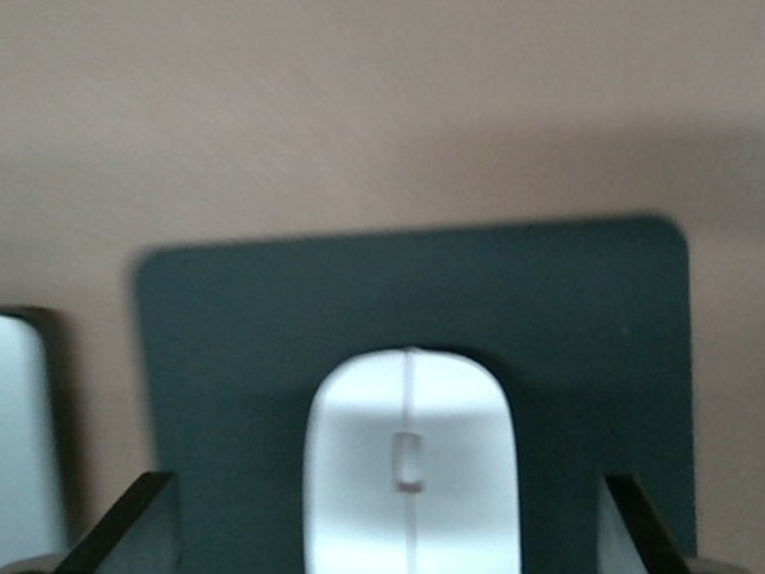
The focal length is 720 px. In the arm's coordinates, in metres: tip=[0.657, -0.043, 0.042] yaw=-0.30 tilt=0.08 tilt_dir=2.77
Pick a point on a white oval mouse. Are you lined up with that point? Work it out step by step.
White oval mouse: at (409, 530)
Where the gripper would land: (405, 462)
Gap right in the image ≈ 0.000 m
Gap up in the image ≈ -0.019 m
Image right, in the arm's axes = (cos(yaw), sin(yaw)) = (cos(-0.30), sin(-0.30)) = (0.955, -0.296)
Image up, in the arm's axes = (-sin(yaw), cos(yaw)) = (0.296, 0.955)
Move = gap right × image right + gap up × image up = 0.000 × (0.955, -0.296) + (-0.019) × (0.296, 0.955) = (-0.006, -0.018) m
Target = tip + move = (0.657, -0.043) + (-0.006, -0.018) = (0.651, -0.061) m
Length of the move = √((-0.006)² + (-0.018)²) = 0.019 m
Lined up (within 0.02 m)? 0.019 < 0.02, so yes
